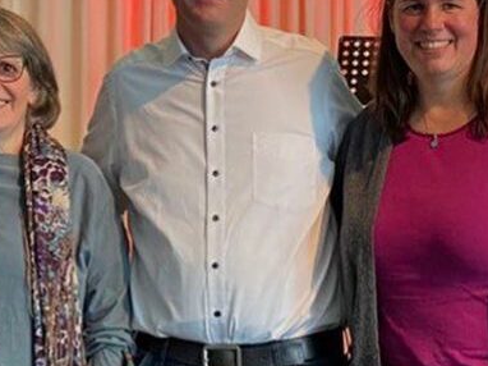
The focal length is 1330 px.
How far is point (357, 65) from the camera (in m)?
4.277
